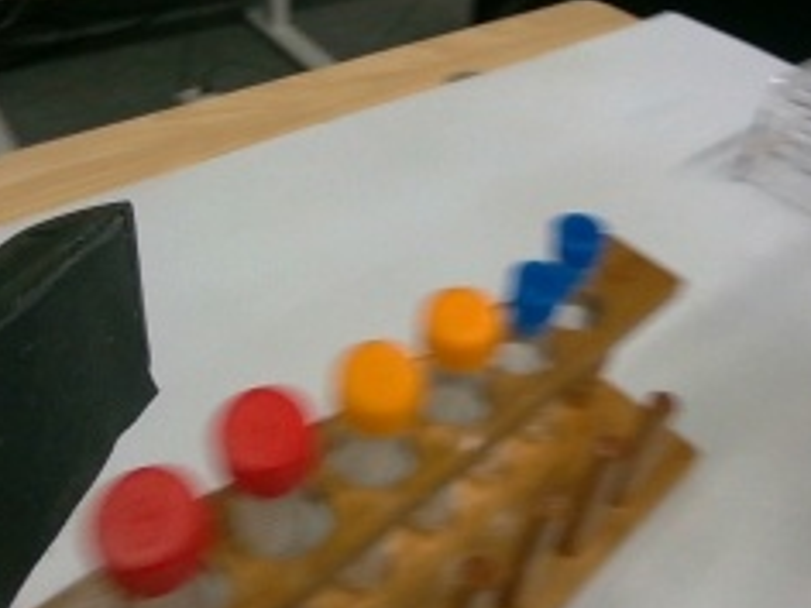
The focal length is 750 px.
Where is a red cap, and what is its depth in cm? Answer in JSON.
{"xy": [152, 516], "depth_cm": 14.9}
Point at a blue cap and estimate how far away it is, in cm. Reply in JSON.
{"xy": [544, 279], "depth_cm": 21.2}
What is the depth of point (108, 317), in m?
0.078
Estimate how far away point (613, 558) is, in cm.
27.5
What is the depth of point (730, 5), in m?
1.195
